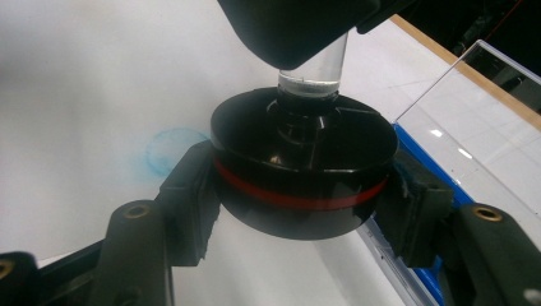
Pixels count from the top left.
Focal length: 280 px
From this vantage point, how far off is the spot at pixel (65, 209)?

The spot at pixel (65, 209) sits about 0.149 metres away.

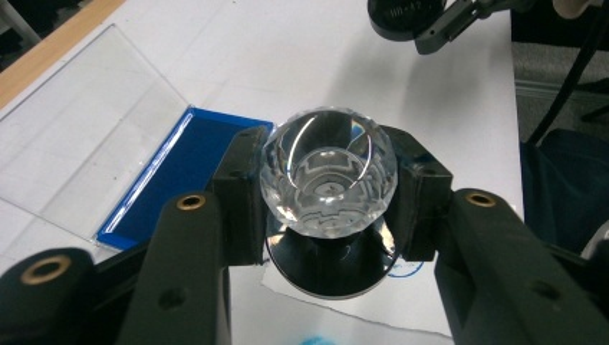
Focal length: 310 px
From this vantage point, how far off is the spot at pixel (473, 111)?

The spot at pixel (473, 111) sits about 0.270 metres away.

